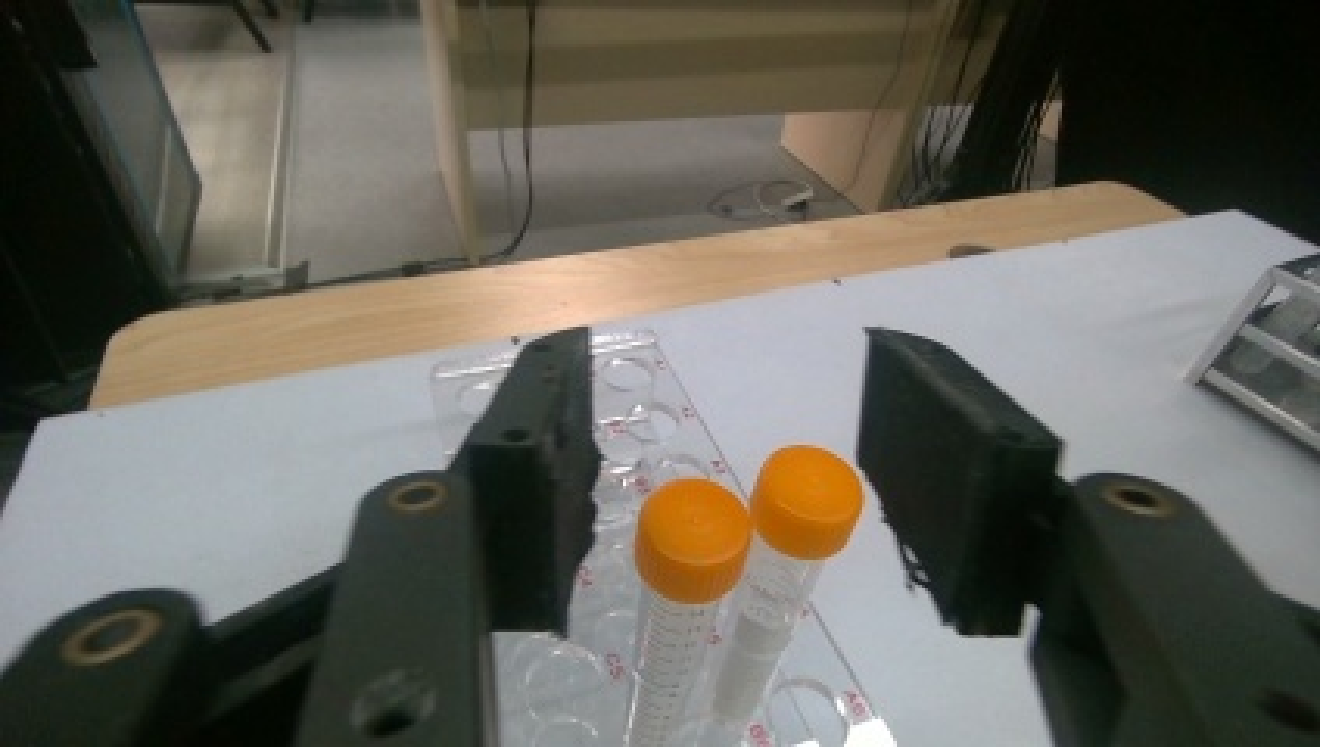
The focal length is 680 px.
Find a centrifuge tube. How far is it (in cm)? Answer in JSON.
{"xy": [807, 487], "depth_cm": 13.1}
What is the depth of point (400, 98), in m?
2.487
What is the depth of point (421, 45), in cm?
298.6
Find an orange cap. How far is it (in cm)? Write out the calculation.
Position in the image: (695, 521)
Edge pixels: (692, 480), (692, 602)
Size in the image = 602 - 480 = 122 px
True size: about 2.2 cm
Depth = focal length * true size / size in the image = 680 * 2.2 / 122 = 12.3 cm
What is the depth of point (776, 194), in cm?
206.7
